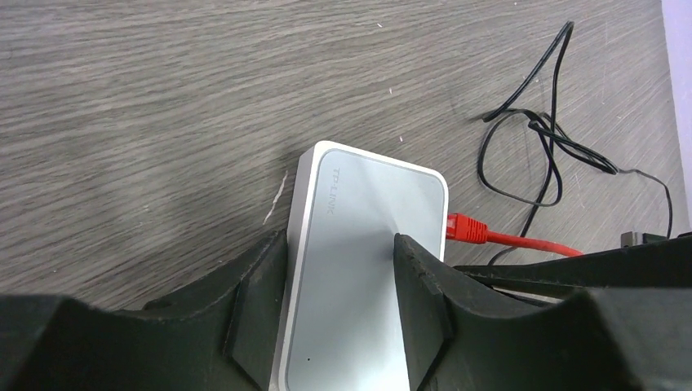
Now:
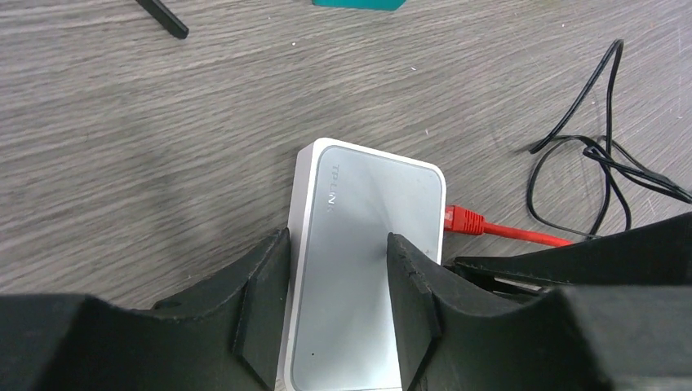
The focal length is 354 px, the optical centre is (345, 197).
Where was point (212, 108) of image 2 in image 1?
[168, 40]
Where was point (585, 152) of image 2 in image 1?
[530, 125]
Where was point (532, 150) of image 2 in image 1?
[485, 119]
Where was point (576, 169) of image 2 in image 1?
[520, 141]
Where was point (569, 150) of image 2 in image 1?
[515, 123]
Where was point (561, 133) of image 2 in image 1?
[511, 105]
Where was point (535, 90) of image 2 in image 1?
[489, 62]
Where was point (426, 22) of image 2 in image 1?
out of view
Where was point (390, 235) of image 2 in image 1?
moved
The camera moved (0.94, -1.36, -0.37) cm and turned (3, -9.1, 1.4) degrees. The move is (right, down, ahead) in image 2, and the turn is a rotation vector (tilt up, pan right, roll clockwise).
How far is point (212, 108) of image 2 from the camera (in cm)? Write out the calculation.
Match in image 1: (168, 40)
Lens distortion: small
Without the rotation = (168, 40) rotated by (-3, 9.1, -1.4) degrees = (233, 74)
Disparity in y = 74 - 108 = -34 px
Pixels from centre = 74 - 197 = -123 px
Depth = (focal length * move down - pixels from centre * move ahead) / disparity = (354 * (-1.36) - (-123) * (-0.37)) / (-34) = (-481.44 - 45.51) / (-34) = -526.95 / (-34) = 15.5 cm
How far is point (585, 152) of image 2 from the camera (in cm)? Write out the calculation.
Match in image 1: (530, 125)
Lens distortion: small
Without the rotation = (530, 125) rotated by (-3, 9.1, -1.4) degrees = (604, 132)
Disparity in y = 132 - 152 = -20 px
Pixels from centre = 132 - 197 = -65 px
Depth = (focal length * move down - pixels from centre * move ahead) / disparity = (354 * (-1.36) - (-65) * (-0.37)) / (-20) = (-481.44 - 24.05) / (-20) = -505.49 / (-20) = 25.3 cm
